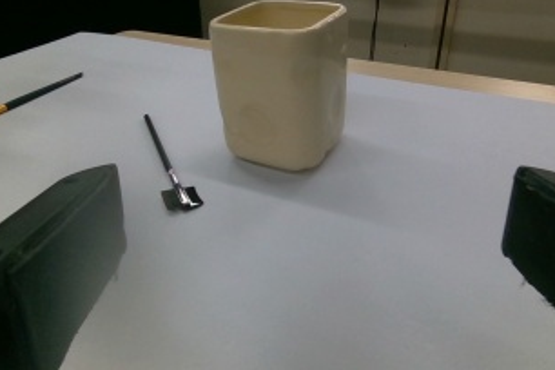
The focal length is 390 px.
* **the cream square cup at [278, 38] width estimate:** 9.5 centimetres
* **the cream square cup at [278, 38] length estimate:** 13.3 centimetres
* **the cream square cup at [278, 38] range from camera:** 24.2 centimetres
